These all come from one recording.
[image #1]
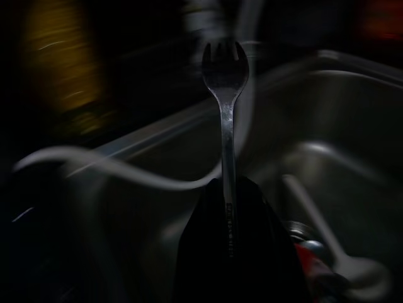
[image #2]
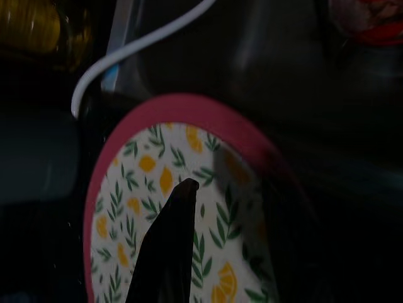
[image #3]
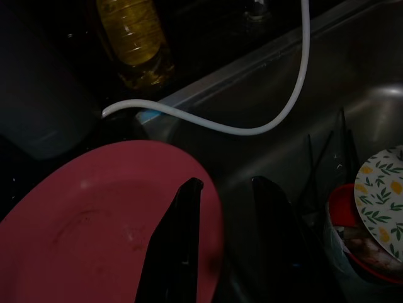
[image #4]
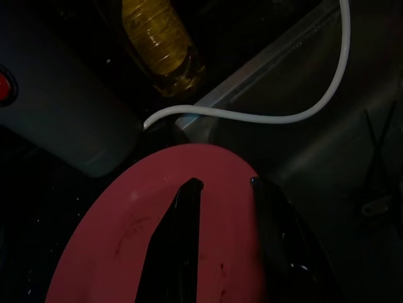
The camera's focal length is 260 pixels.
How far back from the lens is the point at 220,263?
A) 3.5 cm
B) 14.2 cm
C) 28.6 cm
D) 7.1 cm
B) 14.2 cm
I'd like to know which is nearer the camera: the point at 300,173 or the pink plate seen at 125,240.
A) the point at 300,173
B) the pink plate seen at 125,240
B) the pink plate seen at 125,240
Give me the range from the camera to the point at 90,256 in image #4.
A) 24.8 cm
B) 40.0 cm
A) 24.8 cm
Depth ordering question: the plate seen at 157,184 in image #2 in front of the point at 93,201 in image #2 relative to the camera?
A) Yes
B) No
A) Yes
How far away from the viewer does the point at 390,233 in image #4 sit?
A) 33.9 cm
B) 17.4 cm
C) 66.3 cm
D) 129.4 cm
A) 33.9 cm
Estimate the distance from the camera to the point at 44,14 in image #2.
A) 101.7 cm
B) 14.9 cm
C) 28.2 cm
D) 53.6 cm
C) 28.2 cm
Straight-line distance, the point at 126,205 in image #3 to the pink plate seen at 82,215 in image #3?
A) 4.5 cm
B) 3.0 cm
A) 4.5 cm
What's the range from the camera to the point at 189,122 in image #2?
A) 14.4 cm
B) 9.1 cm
A) 14.4 cm
